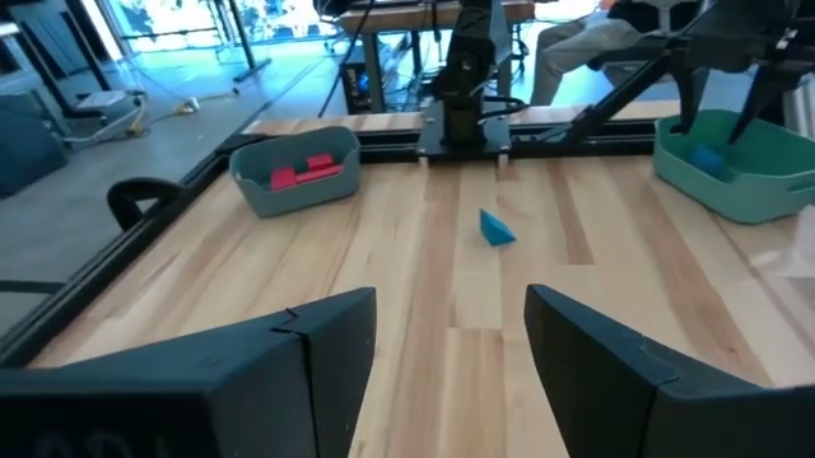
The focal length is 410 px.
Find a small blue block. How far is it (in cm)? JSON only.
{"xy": [496, 229], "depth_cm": 41.9}
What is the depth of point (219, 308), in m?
0.387
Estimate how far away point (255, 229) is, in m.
0.488
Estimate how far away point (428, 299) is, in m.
0.370
